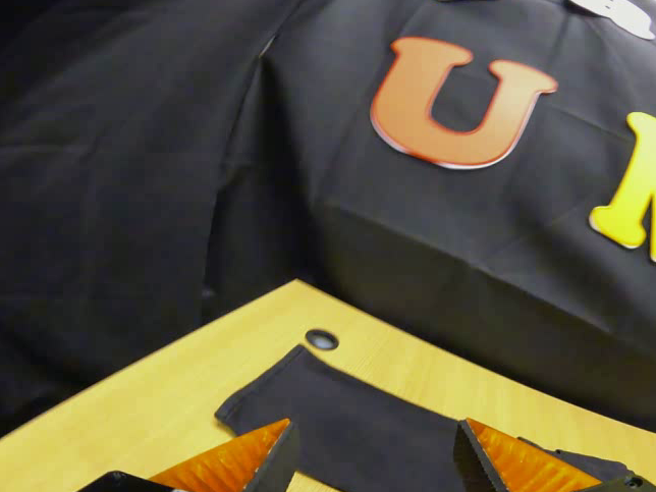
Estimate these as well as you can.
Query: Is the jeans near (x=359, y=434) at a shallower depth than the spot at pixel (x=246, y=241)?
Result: Yes.
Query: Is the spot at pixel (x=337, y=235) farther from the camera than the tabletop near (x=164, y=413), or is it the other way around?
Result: the spot at pixel (x=337, y=235)
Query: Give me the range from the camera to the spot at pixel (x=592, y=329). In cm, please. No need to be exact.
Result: Roughly 42 cm.
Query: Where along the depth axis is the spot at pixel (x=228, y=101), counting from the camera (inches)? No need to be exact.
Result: It's roughly 25 in from the lens.
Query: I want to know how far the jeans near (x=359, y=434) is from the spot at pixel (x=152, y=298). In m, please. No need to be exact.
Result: Around 0.64 m.
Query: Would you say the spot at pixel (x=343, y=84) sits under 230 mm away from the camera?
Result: No.
